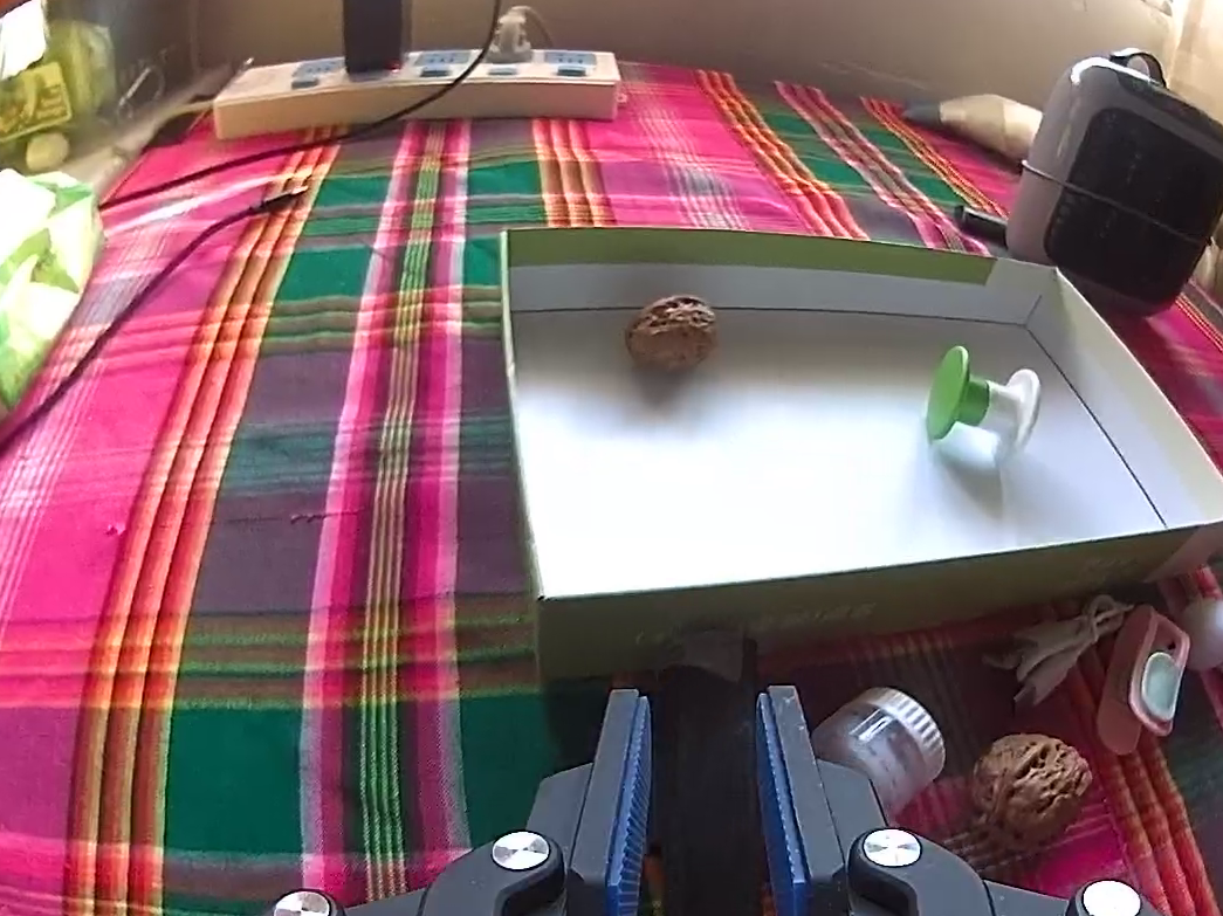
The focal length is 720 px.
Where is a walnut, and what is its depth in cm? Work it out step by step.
Position in the image: (670, 335)
Endpoints: (626, 334), (716, 334)
Span in pixels = 716 - 626 = 90 px
Real span ≈ 2.9 cm
Depth = focal length × real span / span in pixels = 720 × 2.9 / 90 = 23.2 cm
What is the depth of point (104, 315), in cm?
21.0
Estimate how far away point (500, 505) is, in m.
0.193
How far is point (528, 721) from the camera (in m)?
0.158
